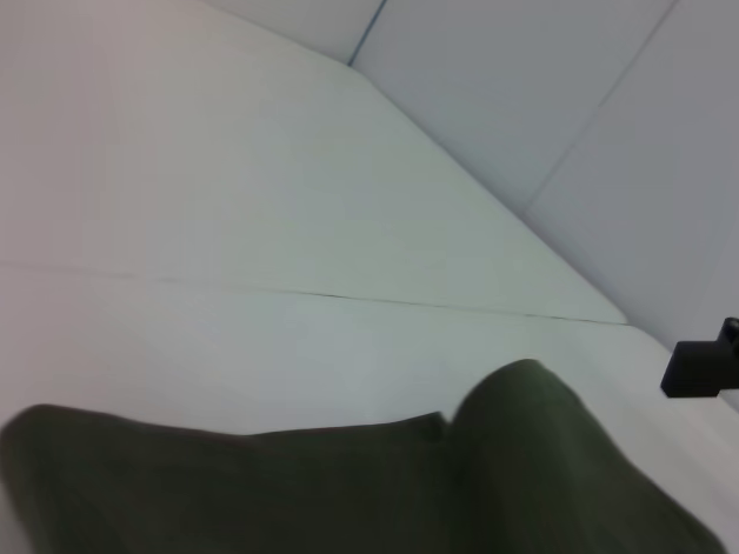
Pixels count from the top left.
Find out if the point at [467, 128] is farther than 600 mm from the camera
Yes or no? yes
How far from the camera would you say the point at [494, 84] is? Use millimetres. 885 mm
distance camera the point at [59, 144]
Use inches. 15.8 in
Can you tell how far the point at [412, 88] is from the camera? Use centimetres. 96.9 cm
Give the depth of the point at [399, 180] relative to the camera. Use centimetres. 71.3 cm
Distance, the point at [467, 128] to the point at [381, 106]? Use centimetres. 11.8 cm
